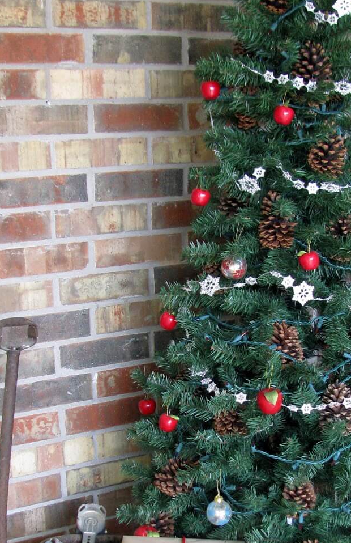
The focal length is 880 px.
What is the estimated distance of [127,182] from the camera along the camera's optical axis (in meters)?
2.34

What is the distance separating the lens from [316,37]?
1976 millimetres

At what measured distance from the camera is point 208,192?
2024mm

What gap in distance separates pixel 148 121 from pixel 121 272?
0.40 meters

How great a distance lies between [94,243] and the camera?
2.32m

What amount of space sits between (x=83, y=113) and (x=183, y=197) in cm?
35

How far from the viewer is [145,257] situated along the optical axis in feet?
7.82

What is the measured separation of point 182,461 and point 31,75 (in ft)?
3.30

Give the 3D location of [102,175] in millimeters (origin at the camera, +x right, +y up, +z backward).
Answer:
(-188, 248, -2304)

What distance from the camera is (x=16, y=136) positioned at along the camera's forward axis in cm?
219

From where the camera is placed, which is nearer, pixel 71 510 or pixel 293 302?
pixel 293 302

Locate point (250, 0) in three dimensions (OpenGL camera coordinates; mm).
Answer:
(168, 600, -1977)

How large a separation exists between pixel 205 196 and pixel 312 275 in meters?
0.30

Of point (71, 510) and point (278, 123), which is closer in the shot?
point (278, 123)

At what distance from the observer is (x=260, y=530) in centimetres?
194

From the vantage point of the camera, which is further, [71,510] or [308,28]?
[71,510]

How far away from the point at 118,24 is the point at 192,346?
0.85 meters

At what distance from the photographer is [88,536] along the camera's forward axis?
7.11 feet

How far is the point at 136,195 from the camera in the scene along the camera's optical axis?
7.71 feet

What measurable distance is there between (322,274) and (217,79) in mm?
507

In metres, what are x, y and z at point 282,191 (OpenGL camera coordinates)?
(0.24, 0.18, -1.98)
